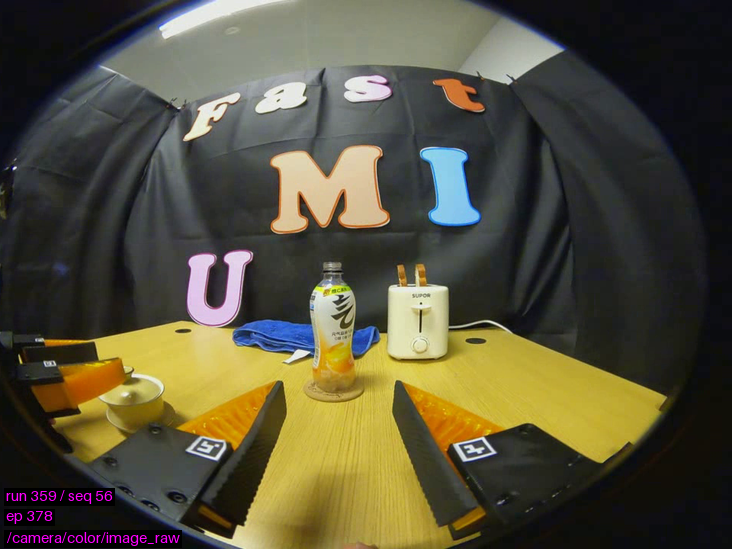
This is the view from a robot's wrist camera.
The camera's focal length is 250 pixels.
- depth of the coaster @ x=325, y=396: 0.316 m.
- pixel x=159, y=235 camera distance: 0.692 m.
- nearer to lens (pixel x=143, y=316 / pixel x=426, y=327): Pixel x=426, y=327.
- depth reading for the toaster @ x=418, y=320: 0.462 m.
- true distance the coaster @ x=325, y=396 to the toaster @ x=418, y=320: 0.241 m.
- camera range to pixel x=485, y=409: 0.257 m.
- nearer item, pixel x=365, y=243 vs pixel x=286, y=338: Pixel x=286, y=338.
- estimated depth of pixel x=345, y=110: 0.747 m.
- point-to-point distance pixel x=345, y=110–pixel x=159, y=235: 0.915 m.
